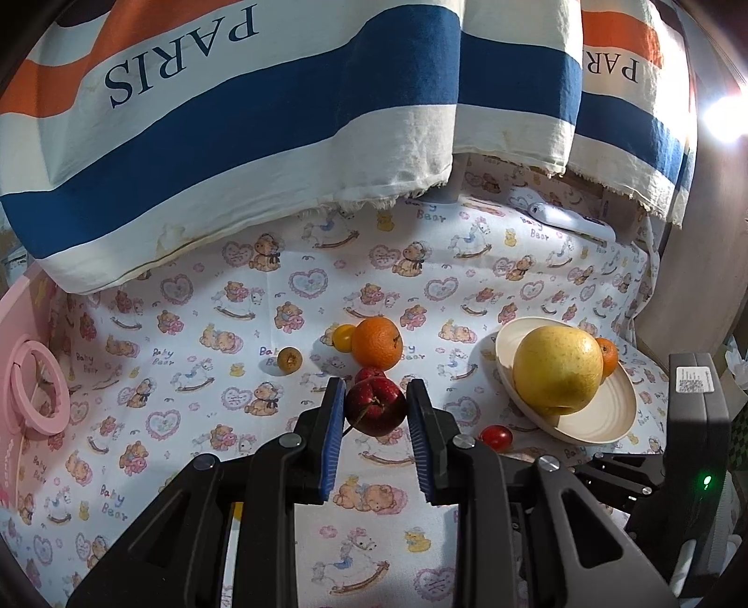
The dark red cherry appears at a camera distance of 11 cm.
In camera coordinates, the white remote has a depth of 27 cm.
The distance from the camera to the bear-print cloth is 26 cm.
